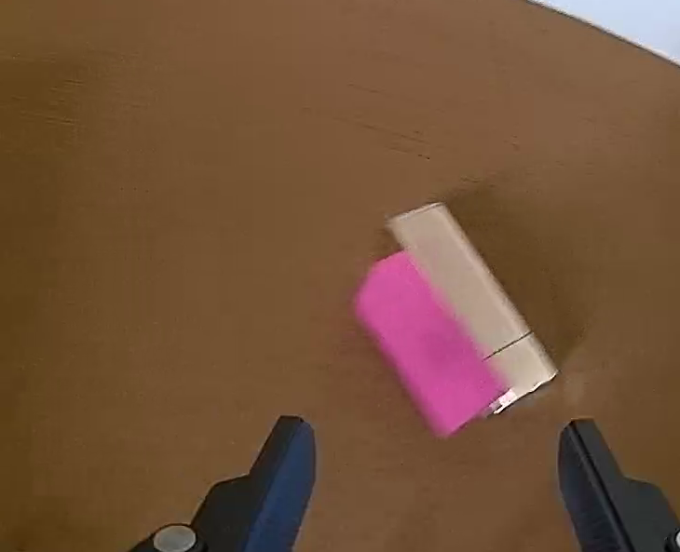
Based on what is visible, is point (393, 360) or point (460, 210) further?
point (460, 210)

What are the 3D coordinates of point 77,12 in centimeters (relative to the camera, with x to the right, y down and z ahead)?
(-15.9, -14.9, 28.5)

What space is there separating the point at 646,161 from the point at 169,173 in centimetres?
29.1

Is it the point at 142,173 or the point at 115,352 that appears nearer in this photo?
the point at 115,352

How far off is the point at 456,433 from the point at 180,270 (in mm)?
129

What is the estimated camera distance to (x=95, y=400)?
0.646ft

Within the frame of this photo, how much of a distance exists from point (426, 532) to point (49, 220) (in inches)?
7.84

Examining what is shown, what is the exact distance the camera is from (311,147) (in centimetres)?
27.4

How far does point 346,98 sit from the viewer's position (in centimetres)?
29.4

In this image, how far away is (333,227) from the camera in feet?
0.836

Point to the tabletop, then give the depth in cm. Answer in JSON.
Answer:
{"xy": [119, 191], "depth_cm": 23.9}

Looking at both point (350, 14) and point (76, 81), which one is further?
point (350, 14)

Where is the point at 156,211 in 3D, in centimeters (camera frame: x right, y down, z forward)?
(-8.0, -2.7, 23.9)

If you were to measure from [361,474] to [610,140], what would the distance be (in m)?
0.263

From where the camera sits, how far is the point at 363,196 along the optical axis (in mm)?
267

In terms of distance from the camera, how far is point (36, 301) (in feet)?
0.685

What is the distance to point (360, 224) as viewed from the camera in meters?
0.259

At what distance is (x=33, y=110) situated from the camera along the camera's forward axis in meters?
0.248
